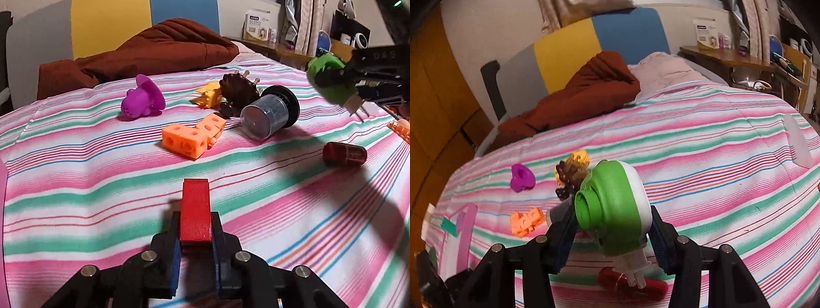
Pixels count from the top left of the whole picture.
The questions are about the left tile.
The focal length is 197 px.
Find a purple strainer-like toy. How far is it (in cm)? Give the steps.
Location: (141, 99)
Edges: (133, 120), (155, 84)
Size in the image = sqrt((155 - 133)^2 + (120 - 84)^2) = 42 px
Physical size ≈ 5.0 cm
Distance = focal length * physical size / size in the image = 197 * 5.0 / 42 = 23.5 cm
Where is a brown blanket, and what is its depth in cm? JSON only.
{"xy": [144, 57], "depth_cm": 36.7}
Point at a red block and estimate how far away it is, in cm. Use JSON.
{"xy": [195, 208], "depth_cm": 10.2}
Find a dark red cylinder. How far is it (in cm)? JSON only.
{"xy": [344, 153], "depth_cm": 17.4}
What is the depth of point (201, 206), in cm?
10.3
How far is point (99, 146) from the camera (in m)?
0.195
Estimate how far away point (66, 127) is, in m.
0.224
